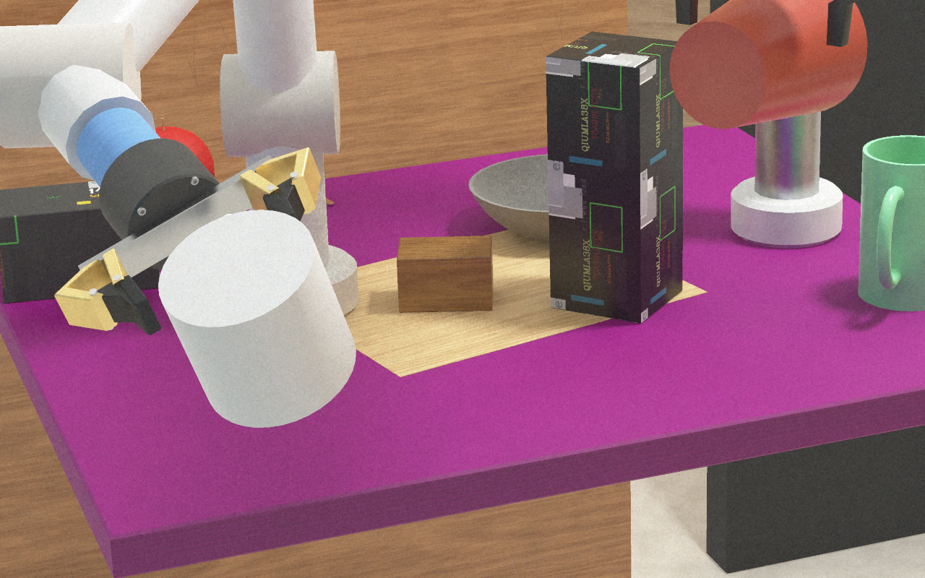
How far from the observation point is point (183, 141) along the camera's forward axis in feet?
6.339

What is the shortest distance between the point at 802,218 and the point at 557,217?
0.754 feet

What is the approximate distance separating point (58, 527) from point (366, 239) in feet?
2.066

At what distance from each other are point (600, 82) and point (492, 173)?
29.0 centimetres

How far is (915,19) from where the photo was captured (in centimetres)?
288.7

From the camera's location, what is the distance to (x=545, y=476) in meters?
1.512

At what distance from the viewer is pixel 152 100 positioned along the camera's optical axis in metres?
2.239

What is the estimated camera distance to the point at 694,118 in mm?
1352

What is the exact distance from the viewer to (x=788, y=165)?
183.7 centimetres

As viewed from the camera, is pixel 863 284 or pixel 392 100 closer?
pixel 863 284

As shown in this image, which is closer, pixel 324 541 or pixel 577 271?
pixel 577 271

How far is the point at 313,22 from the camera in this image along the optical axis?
1.666 m

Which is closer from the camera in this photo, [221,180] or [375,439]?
[375,439]

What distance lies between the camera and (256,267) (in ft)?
4.004

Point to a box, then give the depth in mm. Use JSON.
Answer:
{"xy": [614, 176], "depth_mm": 1679}

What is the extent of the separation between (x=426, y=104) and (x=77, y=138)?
0.980 metres

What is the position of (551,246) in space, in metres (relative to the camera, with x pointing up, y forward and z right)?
(0.031, 1.726, 0.065)

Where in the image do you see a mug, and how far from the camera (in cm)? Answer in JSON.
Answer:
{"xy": [258, 318], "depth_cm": 119.4}

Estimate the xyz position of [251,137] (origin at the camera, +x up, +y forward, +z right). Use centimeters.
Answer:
(10.8, 167.9, -15.1)
